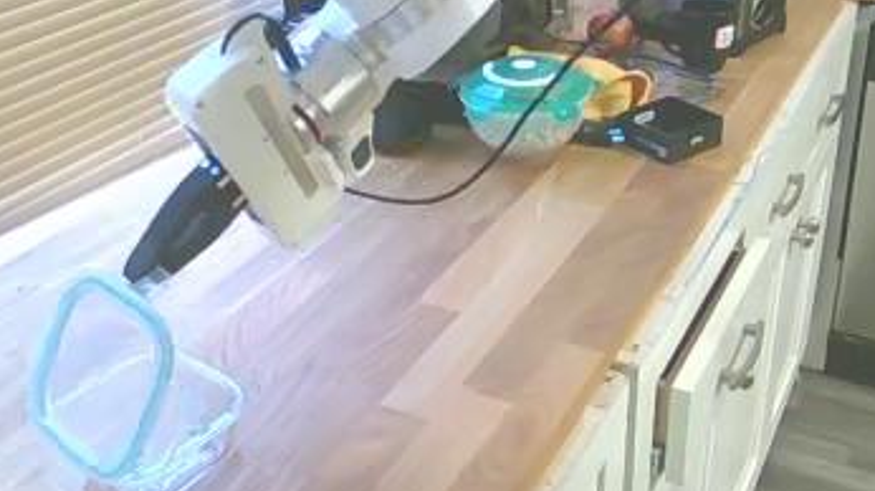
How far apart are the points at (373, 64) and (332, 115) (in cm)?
5.0
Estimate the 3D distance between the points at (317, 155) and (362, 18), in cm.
13.5
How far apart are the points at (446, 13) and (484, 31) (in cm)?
3.3
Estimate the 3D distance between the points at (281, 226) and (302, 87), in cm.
12.1
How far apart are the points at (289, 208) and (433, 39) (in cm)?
19.5
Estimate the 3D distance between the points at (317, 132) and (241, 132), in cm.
6.6
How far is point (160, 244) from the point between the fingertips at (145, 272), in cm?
2.5
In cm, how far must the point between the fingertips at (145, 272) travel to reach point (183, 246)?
3.2
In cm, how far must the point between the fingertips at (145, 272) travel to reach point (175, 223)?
4.2
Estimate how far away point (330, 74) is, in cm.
74.7
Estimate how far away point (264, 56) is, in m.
0.703
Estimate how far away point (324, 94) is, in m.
0.744
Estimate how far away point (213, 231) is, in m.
0.752
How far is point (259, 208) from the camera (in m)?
0.814
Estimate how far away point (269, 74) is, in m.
0.714
